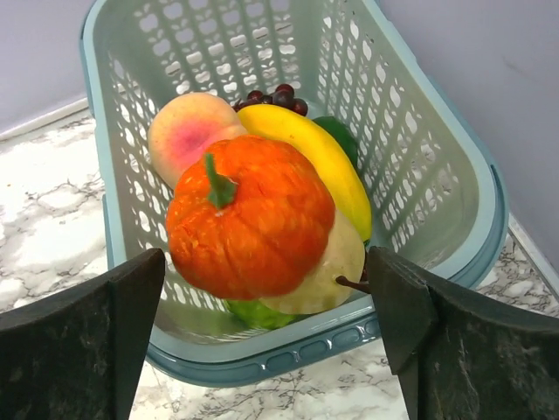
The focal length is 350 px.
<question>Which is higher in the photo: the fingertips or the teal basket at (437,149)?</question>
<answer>the teal basket at (437,149)</answer>
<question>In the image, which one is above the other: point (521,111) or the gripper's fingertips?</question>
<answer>point (521,111)</answer>
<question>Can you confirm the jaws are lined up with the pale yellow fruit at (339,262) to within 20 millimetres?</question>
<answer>no</answer>
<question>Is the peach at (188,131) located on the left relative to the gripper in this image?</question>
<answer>yes</answer>
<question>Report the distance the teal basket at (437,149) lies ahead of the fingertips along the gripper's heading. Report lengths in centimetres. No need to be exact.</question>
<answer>7 centimetres</answer>
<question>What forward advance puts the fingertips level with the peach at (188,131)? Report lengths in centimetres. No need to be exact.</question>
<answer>11 centimetres</answer>
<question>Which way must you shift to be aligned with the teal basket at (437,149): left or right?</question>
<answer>right</answer>
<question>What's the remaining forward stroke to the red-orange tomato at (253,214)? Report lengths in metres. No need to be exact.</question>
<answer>0.02 metres</answer>
